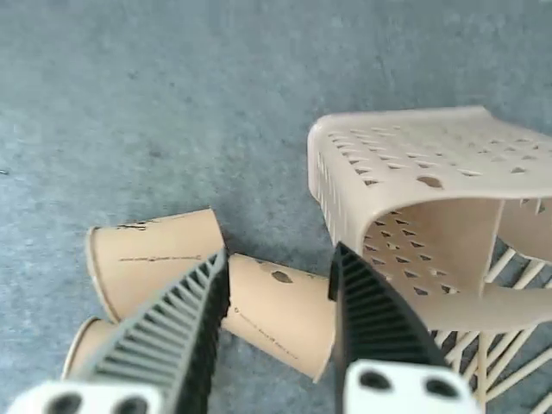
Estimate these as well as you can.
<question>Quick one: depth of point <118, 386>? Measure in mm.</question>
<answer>~73 mm</answer>
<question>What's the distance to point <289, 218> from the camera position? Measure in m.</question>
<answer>~0.332 m</answer>
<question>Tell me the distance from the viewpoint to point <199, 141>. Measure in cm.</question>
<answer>~34.8 cm</answer>
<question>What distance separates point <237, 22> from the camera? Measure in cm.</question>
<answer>~37.4 cm</answer>
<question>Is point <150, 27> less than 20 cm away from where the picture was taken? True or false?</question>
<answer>false</answer>
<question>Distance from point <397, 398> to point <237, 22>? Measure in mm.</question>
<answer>~376 mm</answer>
